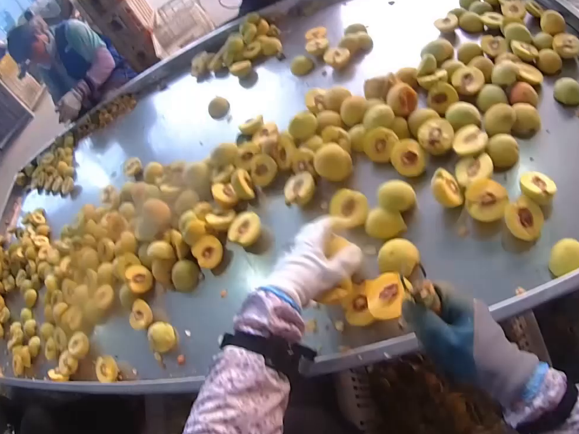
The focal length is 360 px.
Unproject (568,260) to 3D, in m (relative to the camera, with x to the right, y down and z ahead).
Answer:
(0.360, 0.067, 0.369)

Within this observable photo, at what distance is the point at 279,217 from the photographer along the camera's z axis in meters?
0.665

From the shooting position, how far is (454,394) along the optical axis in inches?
21.40

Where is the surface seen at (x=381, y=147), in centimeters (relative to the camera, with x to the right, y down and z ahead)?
(15.3, -11.7, 58.6)

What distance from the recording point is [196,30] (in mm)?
1586

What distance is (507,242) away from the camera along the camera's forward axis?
45.8 cm

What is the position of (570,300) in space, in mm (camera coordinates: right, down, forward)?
(576, 194, 575)

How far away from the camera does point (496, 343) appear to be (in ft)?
0.918

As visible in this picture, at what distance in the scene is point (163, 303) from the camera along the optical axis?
69.1 centimetres

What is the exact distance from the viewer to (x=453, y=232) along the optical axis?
0.510 m

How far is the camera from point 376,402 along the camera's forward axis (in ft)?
2.140

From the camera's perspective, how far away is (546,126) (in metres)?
0.486
